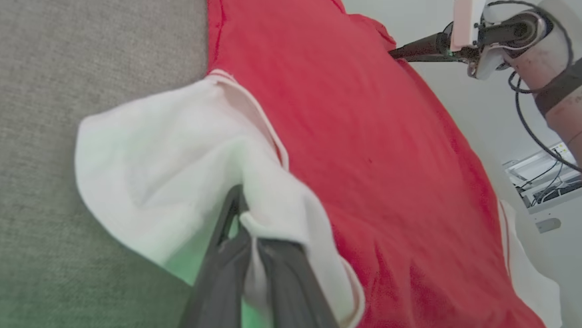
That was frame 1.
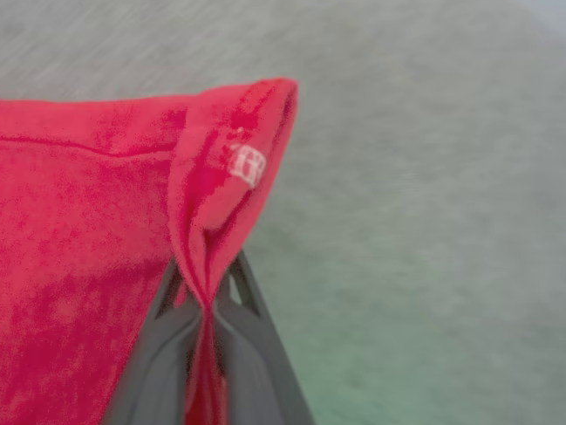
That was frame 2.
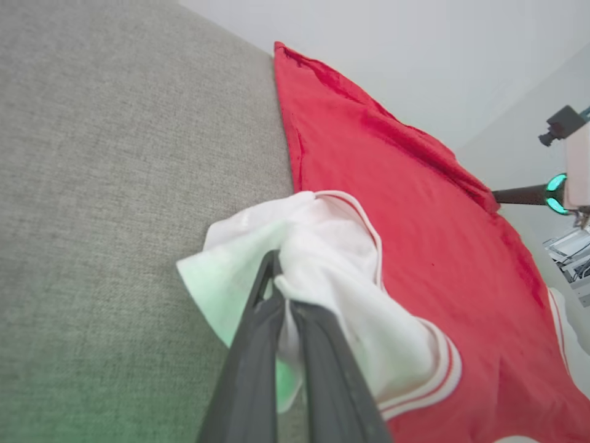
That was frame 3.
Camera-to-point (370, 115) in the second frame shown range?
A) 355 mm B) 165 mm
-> B
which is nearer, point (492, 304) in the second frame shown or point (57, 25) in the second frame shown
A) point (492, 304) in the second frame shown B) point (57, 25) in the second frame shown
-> B
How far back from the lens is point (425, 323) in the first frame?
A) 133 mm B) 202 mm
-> B
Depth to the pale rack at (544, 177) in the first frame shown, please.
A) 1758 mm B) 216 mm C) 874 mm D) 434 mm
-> A
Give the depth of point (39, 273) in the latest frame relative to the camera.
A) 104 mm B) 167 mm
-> A
